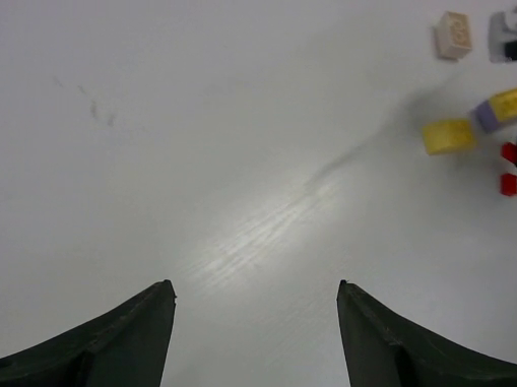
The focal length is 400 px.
How wide is the yellow brick @ (445, 136), so I know how far to open the claw (centimeters)? Answer in JSON. -> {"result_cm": 3.4}
I want to know how far the yellow brick @ (445, 136) is from the small red lego @ (508, 180). Give it in centimeters. Answer in JSON. -> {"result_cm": 9.9}
Work out how far the small red lego @ (508, 180) is from the camera's viewpoint. Give it in centimeters. Answer in JSON. -> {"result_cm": 46.0}
